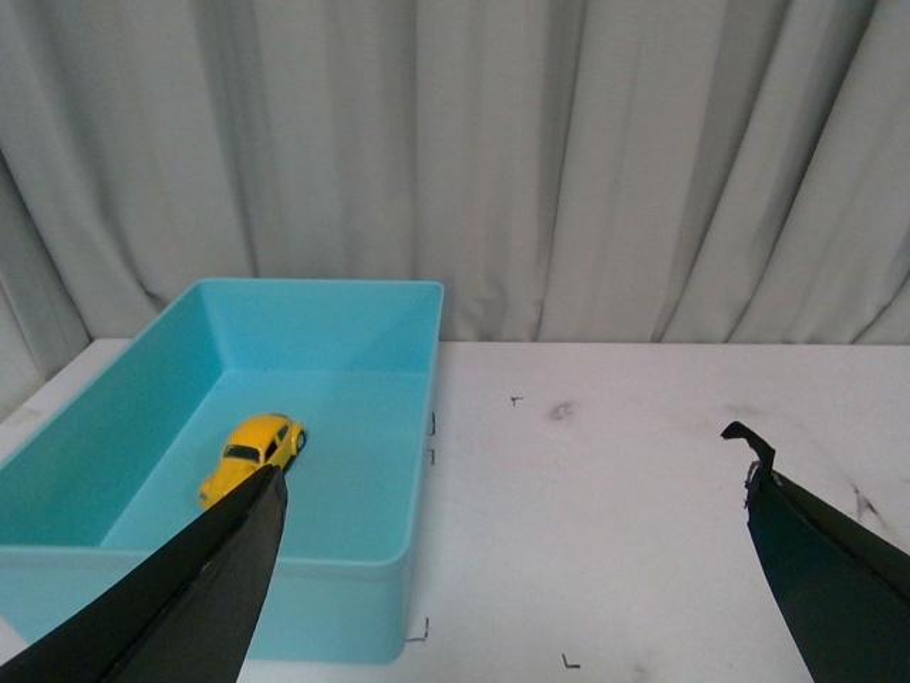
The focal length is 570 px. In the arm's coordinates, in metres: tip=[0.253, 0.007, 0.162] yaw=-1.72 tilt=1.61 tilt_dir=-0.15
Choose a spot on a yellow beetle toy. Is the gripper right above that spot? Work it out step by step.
Yellow beetle toy: pixel (253, 451)
Going straight down, the gripper lands: below the image
Gap right in the image: about -0.149 m
Gap up in the image: about 0.246 m
Image right, in the arm's axes = (cos(yaw), sin(yaw)) = (cos(-1.72), sin(-1.72)) = (-0.149, -0.989)
Image up, in the arm's axes = (-sin(yaw), cos(yaw)) = (0.989, -0.149)
Move = gap right * image right + gap up * image up = -0.149 * (-0.149, -0.989) + 0.246 * (0.989, -0.149) = (0.265, 0.111) m
Target = tip + move = (0.253, 0.007) + (0.265, 0.111) = (0.518, 0.118) m
Distance to move = sqrt(0.265^2 + 0.111^2) = 0.287 m
Lined up (within 0.02 m)? 0.287 >= 0.02, so no
